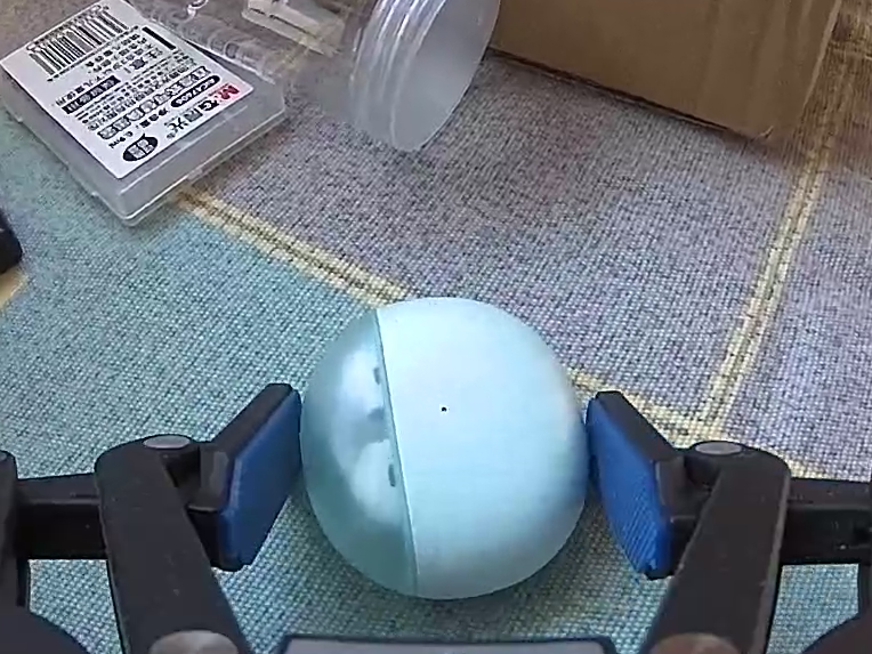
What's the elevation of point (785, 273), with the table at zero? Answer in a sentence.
Point (785, 273) is 0.0 cm above the table.

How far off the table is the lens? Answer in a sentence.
The camera is 15.3 cm above the table.

